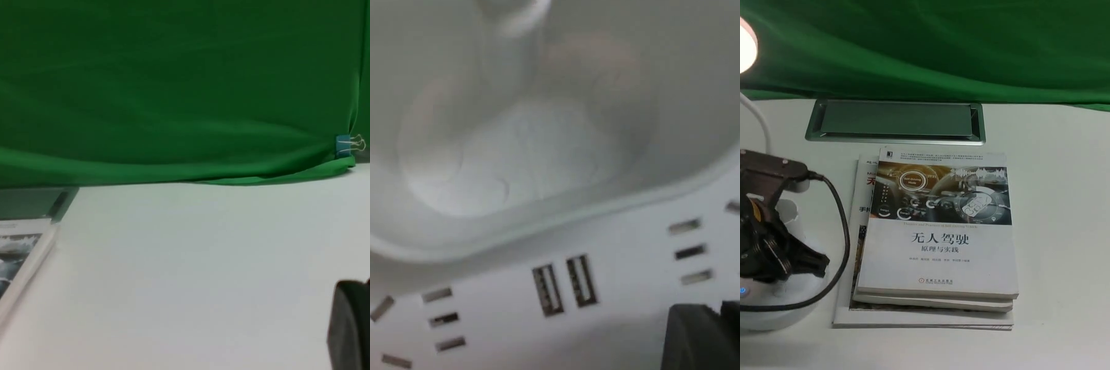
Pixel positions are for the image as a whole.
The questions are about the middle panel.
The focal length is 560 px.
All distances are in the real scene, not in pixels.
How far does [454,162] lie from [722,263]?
0.230ft

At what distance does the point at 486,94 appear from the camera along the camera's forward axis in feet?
0.44

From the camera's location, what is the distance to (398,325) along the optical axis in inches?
5.23

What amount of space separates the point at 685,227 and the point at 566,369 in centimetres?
4.6

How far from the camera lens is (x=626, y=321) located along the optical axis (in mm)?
139

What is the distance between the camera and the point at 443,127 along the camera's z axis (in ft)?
0.43

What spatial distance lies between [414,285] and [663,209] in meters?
0.06

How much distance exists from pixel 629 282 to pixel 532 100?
51mm

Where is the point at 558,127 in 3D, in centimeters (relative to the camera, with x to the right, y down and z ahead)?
(0.1, -1.4, 13.6)

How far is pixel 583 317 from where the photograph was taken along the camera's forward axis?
0.452 feet

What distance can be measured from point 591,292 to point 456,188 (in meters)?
0.04

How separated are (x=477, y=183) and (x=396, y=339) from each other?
0.142ft

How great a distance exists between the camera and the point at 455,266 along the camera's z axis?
13.3 centimetres

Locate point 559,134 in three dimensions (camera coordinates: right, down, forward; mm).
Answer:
(1, -12, 136)

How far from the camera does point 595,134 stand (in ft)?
0.45

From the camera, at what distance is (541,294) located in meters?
0.14

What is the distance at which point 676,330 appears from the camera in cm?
11.1

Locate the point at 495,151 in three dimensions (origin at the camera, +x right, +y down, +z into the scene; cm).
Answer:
(-1.5, -0.8, 13.5)
